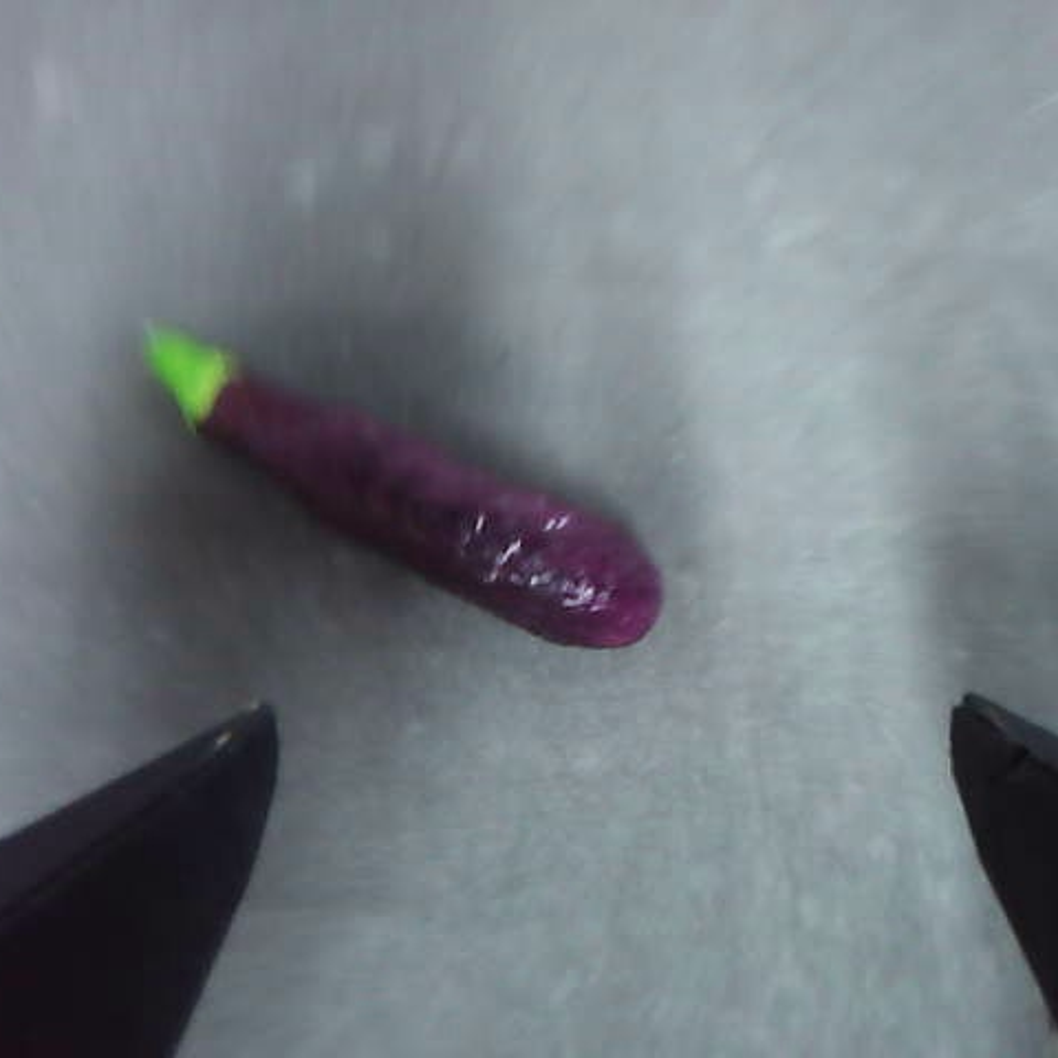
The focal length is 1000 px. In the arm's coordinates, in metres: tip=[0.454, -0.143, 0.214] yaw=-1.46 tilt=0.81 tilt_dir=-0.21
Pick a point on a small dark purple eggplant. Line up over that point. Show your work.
Small dark purple eggplant: at (428, 508)
Going straight down, the gripper lands at: (418, 857)
Gap right in the image ≈ -0.009 m
Gap up in the image ≈ 0.098 m
Image right, in the arm's axes = (cos(yaw), sin(yaw)) = (cos(-1.46), sin(-1.46)) = (0.111, -0.994)
Image up, in the arm's axes = (-sin(yaw), cos(yaw)) = (0.994, 0.111)
Move = gap right × image right + gap up × image up = -0.009 × (0.111, -0.994) + 0.098 × (0.994, 0.111) = (0.096, 0.020) m
Target = tip + move = (0.454, -0.143) + (0.096, 0.020) = (0.550, -0.123) m
Length of the move = √(0.096² + 0.020²) = 0.098 m
Lined up to begin with (within 0.02 m)? 0.098 ≥ 0.02, so no
